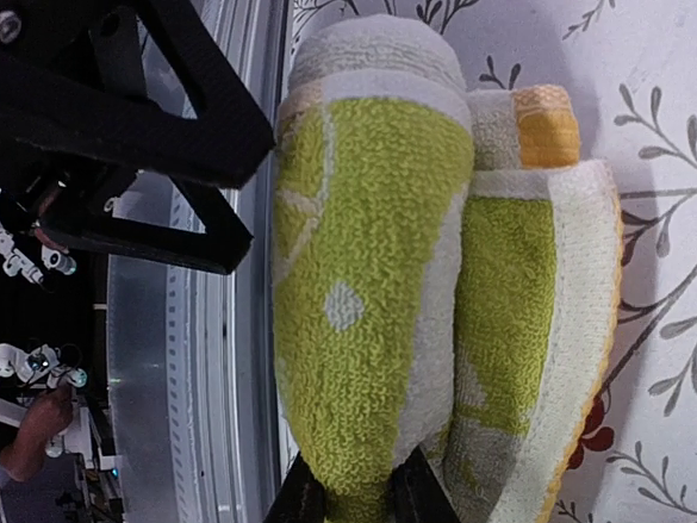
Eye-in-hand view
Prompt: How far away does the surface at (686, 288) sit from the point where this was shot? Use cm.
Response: about 6.2cm

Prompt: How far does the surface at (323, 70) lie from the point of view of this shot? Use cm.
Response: about 7.6cm

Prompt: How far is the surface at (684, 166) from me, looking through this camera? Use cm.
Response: about 6.3cm

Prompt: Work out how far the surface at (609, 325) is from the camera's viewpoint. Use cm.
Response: about 6.9cm

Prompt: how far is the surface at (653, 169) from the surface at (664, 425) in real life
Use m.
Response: about 0.054m

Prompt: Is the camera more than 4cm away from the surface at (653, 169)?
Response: yes

